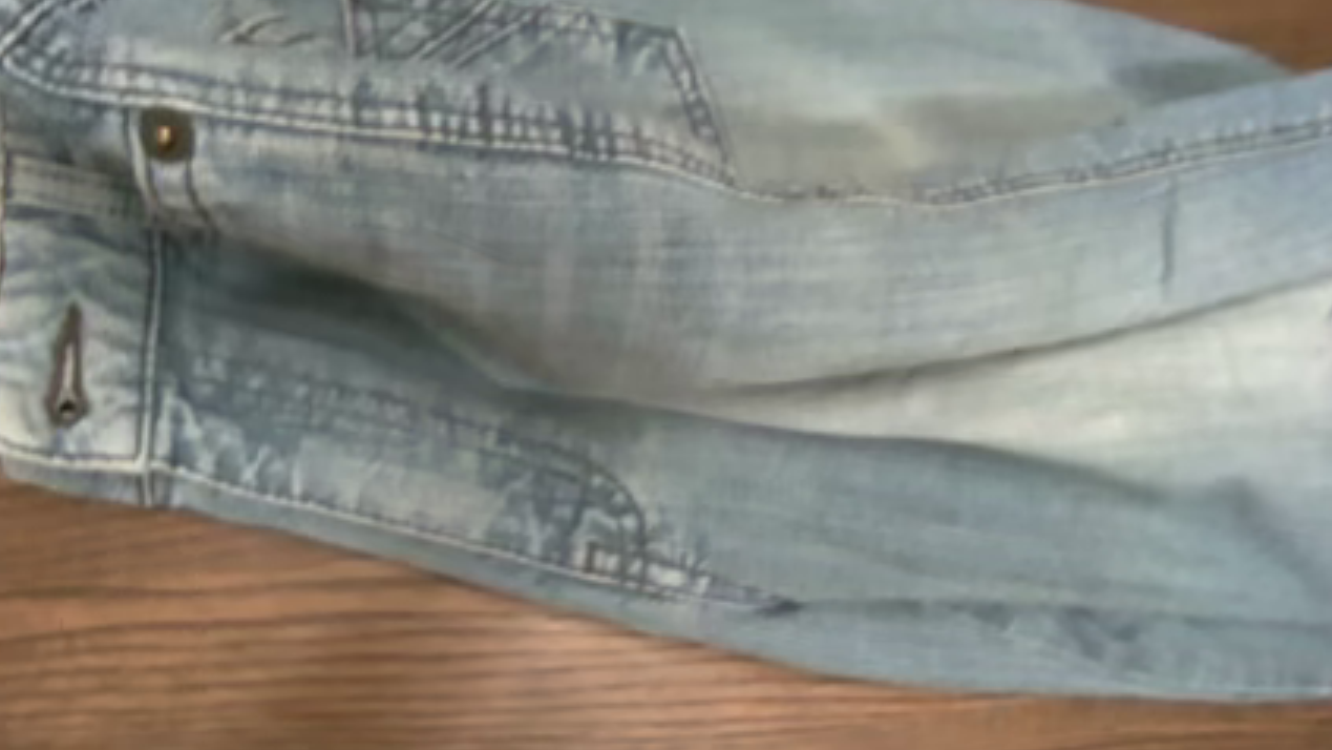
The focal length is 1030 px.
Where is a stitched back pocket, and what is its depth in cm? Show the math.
Location: (606, 64)
Endpoints: (348, 36), (712, 109)
Apparent size = sqrt((712 - 348)^2 + (109 - 36)^2) = 371 px
Physical size: about 11.6 cm
Distance from the camera = focal length * physical size / apparent size = 1030 * 11.6 / 371 = 32.2 cm
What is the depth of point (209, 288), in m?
0.27
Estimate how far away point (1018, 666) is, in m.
0.30
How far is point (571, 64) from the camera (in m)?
0.33
